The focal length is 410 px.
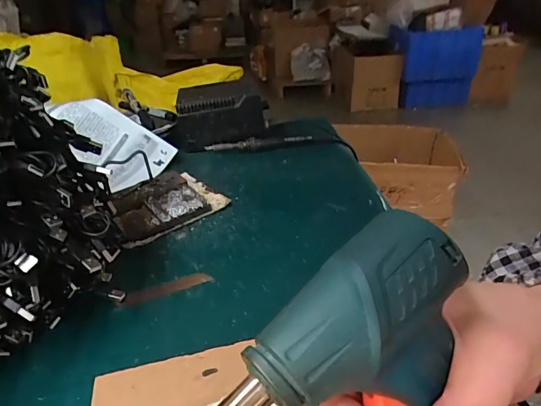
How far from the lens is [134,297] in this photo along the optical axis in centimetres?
40.6

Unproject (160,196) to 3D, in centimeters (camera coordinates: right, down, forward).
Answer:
(-14.7, -0.9, 55.2)

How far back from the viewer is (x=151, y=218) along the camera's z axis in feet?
1.69

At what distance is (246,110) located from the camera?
27.31 inches

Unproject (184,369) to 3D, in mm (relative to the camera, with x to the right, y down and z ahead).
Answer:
(-61, 117, 290)

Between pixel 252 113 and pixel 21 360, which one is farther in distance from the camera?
pixel 252 113

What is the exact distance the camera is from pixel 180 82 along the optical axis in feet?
4.38

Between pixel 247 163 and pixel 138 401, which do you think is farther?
pixel 247 163

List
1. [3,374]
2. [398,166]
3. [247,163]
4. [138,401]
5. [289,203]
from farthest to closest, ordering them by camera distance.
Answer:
[398,166], [247,163], [289,203], [3,374], [138,401]

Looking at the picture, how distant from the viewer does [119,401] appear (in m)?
0.27

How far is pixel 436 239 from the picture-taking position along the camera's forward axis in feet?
0.51

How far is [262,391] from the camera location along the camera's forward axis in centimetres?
13.7

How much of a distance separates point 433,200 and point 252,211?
846 mm

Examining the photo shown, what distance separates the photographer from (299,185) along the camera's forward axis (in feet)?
1.98

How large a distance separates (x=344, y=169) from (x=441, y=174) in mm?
715

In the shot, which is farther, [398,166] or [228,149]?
[398,166]

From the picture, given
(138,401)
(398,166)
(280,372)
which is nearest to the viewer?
(280,372)

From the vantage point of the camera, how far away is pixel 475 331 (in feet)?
0.56

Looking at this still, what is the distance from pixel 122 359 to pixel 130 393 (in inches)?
2.94

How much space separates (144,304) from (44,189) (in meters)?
0.14

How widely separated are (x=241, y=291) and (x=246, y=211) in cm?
15.2

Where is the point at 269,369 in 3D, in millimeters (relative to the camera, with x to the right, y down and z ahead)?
(0, 54, 135)

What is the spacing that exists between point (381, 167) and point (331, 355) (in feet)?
3.91
